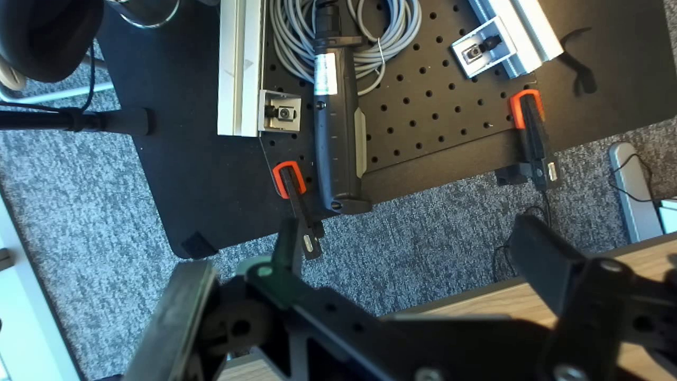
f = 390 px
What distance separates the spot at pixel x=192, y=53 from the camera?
0.428 meters.

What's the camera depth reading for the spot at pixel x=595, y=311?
0.090 meters.

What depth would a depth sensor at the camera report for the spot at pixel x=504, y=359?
0.084 meters.

